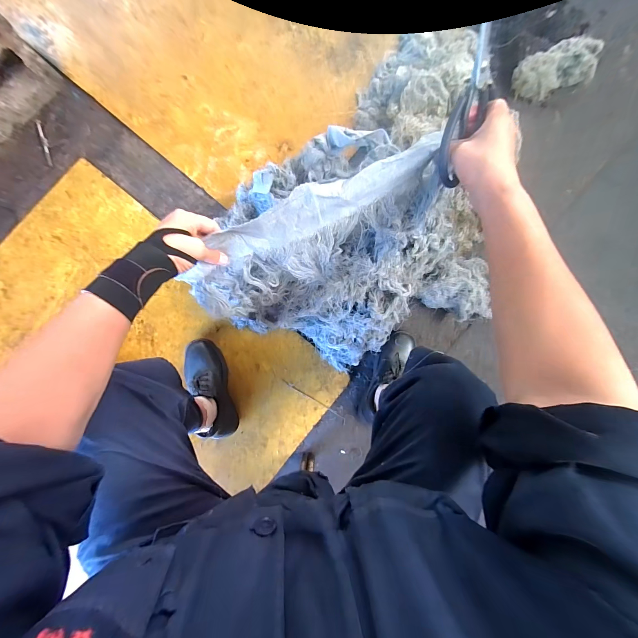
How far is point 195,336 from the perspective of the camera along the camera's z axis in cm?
83.1

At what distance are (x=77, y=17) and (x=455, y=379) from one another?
1.40 meters

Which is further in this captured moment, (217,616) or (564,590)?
(217,616)

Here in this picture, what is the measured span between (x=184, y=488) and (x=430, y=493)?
33.3cm

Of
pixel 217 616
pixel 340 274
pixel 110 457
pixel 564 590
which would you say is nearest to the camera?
pixel 564 590

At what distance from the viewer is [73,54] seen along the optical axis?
84.0 centimetres

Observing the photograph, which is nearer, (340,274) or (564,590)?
(564,590)

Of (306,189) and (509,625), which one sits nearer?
(509,625)

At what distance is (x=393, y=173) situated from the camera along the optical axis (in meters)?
0.38

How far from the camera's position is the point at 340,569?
21.1 cm

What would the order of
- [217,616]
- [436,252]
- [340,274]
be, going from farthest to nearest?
[436,252] > [340,274] > [217,616]

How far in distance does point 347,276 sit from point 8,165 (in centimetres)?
102.8

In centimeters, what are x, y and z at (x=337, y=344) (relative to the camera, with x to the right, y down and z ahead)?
(4.6, 6.4, 74.5)

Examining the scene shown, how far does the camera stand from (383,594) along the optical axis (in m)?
0.18

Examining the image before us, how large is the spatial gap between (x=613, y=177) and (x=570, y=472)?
1113 mm

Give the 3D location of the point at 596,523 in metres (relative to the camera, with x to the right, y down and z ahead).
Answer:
(0.154, 0.114, 0.163)

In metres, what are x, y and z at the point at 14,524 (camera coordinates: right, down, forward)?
(-0.202, 0.136, 0.195)

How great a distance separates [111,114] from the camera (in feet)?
2.77

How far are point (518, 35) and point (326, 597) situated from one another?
1.33 meters

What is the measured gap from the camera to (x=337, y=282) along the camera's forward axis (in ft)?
1.96

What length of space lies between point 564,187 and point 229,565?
3.993ft

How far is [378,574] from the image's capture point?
7.46 inches

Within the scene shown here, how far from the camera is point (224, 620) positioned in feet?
0.64
